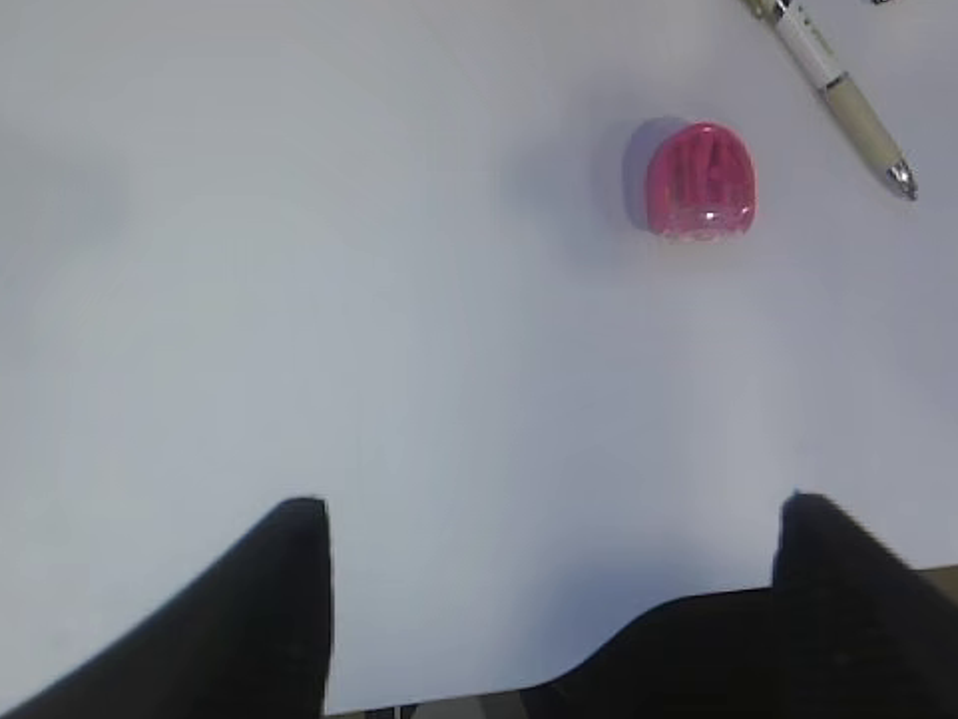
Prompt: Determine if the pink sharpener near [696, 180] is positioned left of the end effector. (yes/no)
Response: No

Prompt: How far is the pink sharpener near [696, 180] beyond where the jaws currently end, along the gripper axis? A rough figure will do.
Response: 24 cm

